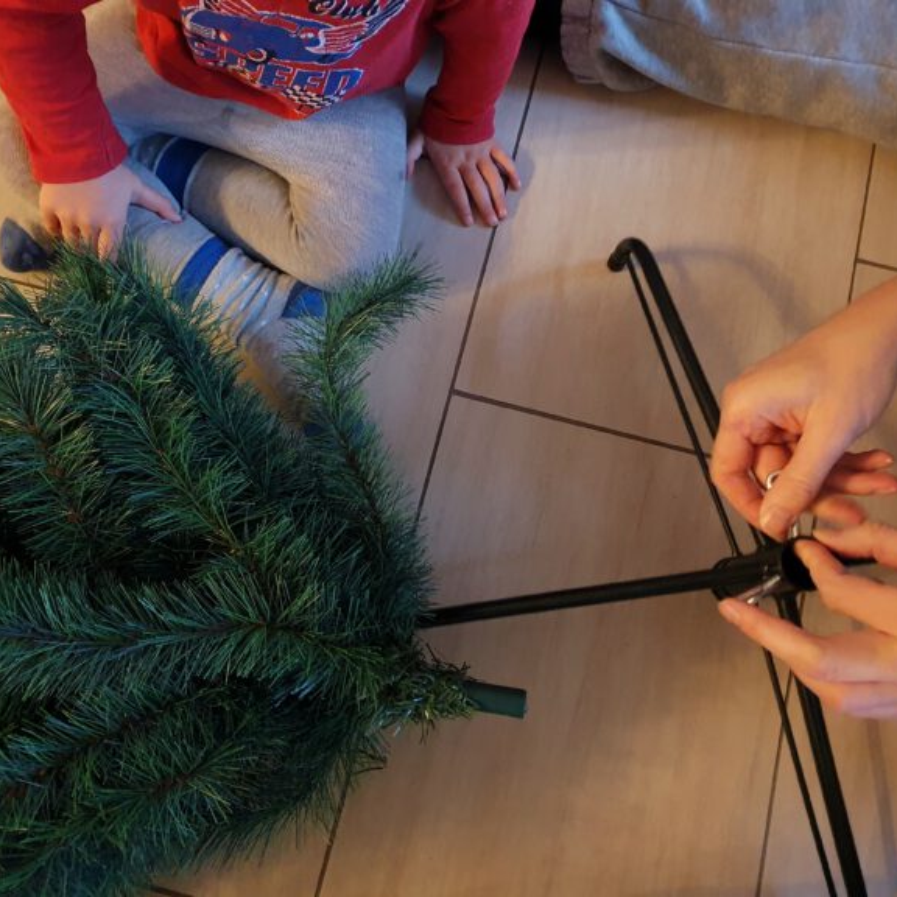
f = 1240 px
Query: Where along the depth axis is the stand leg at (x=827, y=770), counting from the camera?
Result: approx. 38.4 inches
